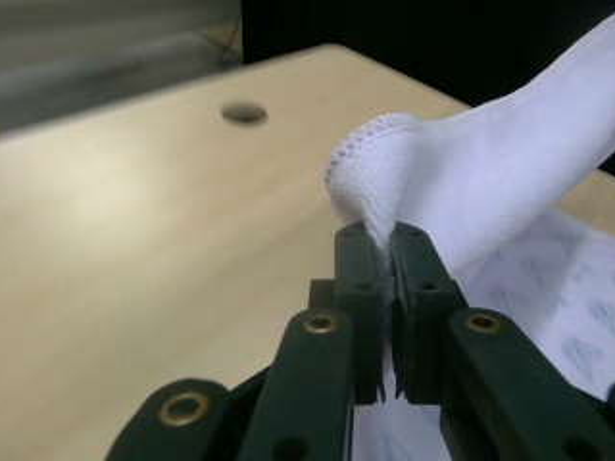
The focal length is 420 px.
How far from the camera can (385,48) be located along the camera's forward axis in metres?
1.16

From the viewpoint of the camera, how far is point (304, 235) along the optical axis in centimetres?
33.8

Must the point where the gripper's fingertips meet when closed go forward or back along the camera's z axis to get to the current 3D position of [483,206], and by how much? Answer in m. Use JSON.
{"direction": "forward", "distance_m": 0.054}

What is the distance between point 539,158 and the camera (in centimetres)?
18.4

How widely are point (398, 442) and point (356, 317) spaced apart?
17.5cm

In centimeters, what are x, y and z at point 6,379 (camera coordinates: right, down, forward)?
(-16.3, 8.1, 23.8)

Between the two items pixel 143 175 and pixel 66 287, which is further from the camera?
pixel 143 175

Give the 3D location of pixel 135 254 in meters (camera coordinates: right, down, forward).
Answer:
(-0.122, 0.017, 0.307)

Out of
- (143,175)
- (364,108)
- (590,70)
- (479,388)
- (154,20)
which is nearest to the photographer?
(479,388)

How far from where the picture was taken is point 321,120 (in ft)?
1.54

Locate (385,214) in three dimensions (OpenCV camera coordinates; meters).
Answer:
(0.023, -0.005, 0.120)

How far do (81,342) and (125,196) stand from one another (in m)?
0.13

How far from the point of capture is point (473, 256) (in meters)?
0.16

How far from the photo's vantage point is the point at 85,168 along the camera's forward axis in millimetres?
369

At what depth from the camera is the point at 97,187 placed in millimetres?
354

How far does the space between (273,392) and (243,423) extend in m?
0.01

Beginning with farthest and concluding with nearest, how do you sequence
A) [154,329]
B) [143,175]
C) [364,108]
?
[364,108]
[143,175]
[154,329]

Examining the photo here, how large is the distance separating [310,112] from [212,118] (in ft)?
0.36

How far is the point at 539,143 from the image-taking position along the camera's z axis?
188mm

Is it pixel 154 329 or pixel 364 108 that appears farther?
pixel 364 108

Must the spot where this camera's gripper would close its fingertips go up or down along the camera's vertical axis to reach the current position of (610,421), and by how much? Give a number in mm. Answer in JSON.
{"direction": "down", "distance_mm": 18}

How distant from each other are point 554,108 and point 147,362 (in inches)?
10.38

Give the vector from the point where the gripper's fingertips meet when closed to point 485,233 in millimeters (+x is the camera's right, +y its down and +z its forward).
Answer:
(54, -6, 51)

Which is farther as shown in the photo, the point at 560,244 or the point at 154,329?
the point at 560,244

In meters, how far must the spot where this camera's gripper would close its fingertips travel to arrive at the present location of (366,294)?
0.04

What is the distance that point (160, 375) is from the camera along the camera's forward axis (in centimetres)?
24.6

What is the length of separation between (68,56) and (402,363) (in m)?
1.62
